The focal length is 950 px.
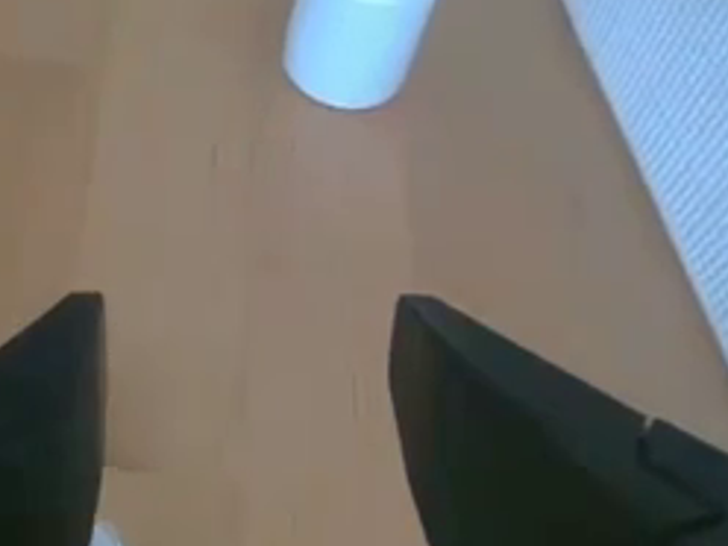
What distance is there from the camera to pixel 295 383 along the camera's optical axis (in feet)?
0.829

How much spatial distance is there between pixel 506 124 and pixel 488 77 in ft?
0.061

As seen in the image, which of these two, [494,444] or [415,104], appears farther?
[415,104]

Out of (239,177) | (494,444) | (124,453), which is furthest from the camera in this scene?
(239,177)

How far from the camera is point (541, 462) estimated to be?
79mm

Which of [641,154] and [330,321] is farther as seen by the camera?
[641,154]

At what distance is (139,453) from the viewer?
0.233 m

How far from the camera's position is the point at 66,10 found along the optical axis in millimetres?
296

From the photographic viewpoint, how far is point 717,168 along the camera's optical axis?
0.274 metres

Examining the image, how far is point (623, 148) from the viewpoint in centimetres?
31.7

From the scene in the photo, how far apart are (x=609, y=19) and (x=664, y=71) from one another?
0.104 feet

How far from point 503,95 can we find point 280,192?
84 mm

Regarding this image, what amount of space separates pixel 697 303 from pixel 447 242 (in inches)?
2.79

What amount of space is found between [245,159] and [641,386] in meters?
0.124

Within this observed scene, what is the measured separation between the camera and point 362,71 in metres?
0.285

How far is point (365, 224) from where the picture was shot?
0.923ft

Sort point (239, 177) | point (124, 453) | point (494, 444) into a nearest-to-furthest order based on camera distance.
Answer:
point (494, 444)
point (124, 453)
point (239, 177)

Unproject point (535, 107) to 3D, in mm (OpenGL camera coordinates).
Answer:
(53, 53, -318)

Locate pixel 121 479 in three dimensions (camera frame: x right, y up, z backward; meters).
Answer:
(-0.058, -0.050, -0.229)

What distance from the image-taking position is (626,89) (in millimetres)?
308

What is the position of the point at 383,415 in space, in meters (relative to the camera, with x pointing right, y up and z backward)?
(0.004, -0.036, -0.254)

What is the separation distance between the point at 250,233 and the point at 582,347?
0.310 ft

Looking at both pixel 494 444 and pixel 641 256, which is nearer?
pixel 494 444
